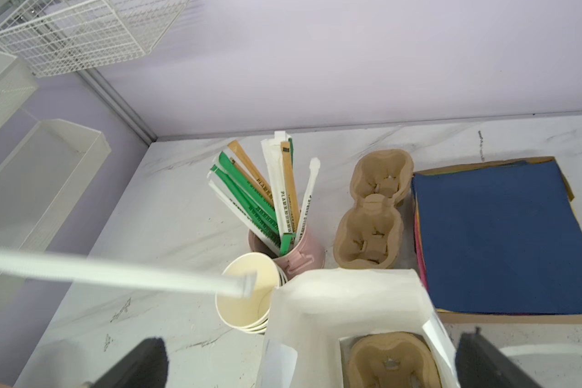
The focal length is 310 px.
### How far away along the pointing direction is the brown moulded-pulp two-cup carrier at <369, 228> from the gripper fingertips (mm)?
Approximately 358 mm

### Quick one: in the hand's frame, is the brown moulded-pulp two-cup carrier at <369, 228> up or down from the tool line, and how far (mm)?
209 mm down

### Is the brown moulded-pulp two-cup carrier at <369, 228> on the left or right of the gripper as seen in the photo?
Right

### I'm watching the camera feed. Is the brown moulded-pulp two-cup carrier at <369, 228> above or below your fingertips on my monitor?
Above

